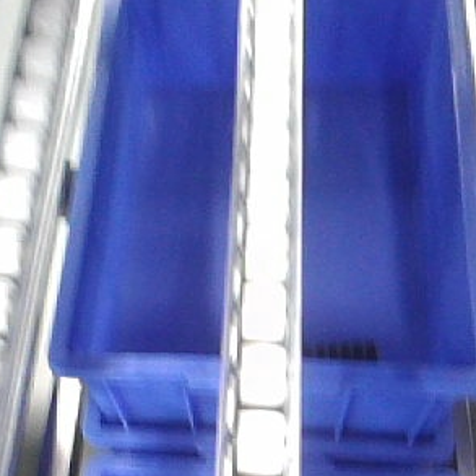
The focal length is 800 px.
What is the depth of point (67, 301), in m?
0.690
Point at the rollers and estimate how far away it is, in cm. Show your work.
Position in the image: (262, 367)
Edge pixels: (233, 238), (300, 239)
Size in the image = √((300 − 233)² + (239 − 238)²) = 67 px
Actual size ≈ 3.7 cm
Depth = focal length × actual size / size in the image = 800 × 3.7 / 67 = 44.2 cm
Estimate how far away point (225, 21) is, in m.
0.927
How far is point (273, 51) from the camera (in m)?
0.503
